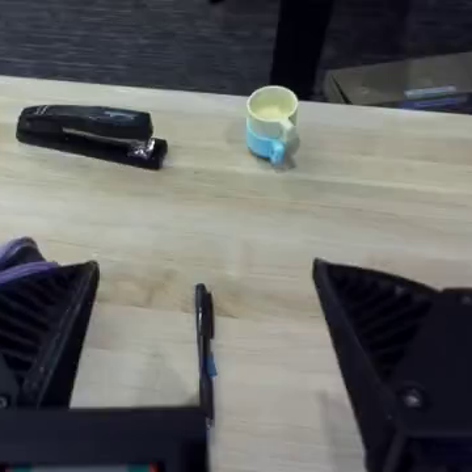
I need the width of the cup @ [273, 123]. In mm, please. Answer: 57 millimeters.
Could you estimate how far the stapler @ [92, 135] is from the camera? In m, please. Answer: 0.558 meters.
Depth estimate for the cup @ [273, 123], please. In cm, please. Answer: 51.5 centimeters.
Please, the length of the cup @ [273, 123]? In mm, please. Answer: 85 millimeters.
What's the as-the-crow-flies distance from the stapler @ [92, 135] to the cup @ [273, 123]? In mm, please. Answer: 208 millimeters.
